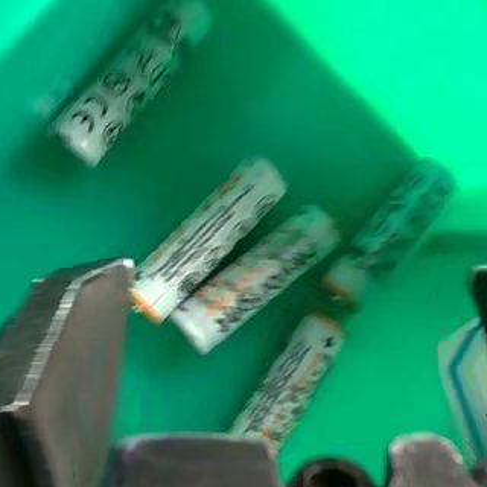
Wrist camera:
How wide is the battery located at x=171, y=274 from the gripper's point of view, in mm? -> About 19 millimetres.
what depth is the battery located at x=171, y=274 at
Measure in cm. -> About 21.4 centimetres.
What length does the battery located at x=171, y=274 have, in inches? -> About 2.9 inches.
